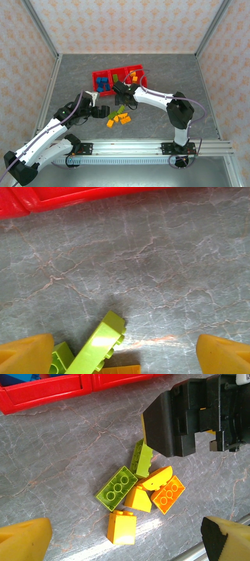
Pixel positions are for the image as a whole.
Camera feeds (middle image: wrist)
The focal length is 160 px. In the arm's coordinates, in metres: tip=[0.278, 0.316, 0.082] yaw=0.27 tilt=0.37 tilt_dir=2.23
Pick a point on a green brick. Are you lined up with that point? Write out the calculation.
Green brick: pixel (96, 348)
Spot straight below the gripper: (135, 310)
Offset right in the image ≈ -0.029 m
Offset up in the image ≈ -0.024 m
Image right, in the arm's axes = (cos(yaw), sin(yaw)) = (cos(0.27), sin(0.27)) = (0.964, 0.267)
Image up, in the arm's axes = (-sin(yaw), cos(yaw)) = (-0.267, 0.964)
Move = offset right * image right + offset up * image up = -0.029 * (0.964, 0.267) + (-0.024) * (-0.267, 0.964) = (-0.022, -0.031) m
New position = tip + move = (0.278, 0.316) + (-0.022, -0.031) = (0.256, 0.285) m
Distance to move = sqrt((-0.022)^2 + (-0.031)^2) = 0.038 m
Lined up (within 0.02 m)? 0.038 >= 0.02, so no
